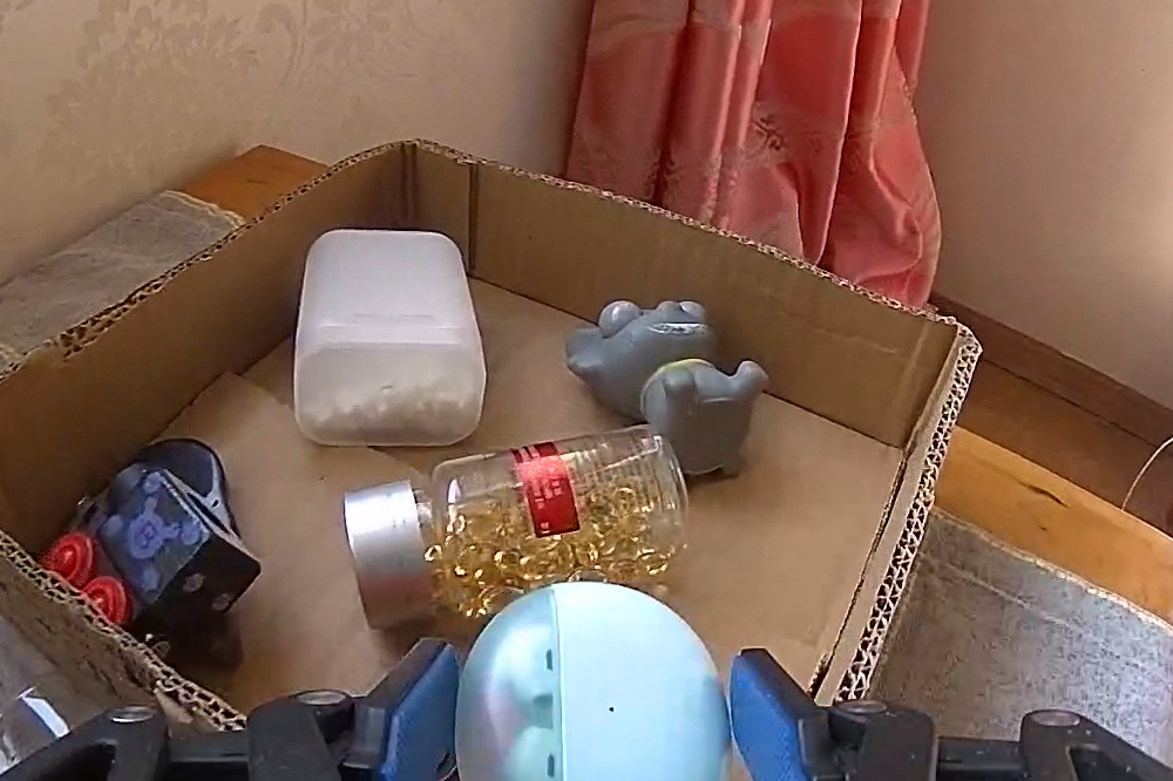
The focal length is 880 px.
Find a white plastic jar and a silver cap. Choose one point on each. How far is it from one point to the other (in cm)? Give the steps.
White plastic jar: pixel (387, 338), depth: about 27.3 cm
Silver cap: pixel (386, 554), depth: about 22.1 cm
Gap in the image plane: about 6.4 cm
Depth gap = 27.3 - 22.1 = 5.2 cm
Straight-line distance = sqrt(gap in the image plane^2 + depth gap^2) = sqrt(6.4^2 + 5.2^2) = 8.2 cm
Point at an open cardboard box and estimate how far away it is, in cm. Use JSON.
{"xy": [698, 238], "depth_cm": 32.2}
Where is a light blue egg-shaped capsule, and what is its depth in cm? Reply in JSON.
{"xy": [592, 731], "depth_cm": 12.1}
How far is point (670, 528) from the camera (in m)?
0.239
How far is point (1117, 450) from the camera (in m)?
1.230
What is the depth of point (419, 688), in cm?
11.5
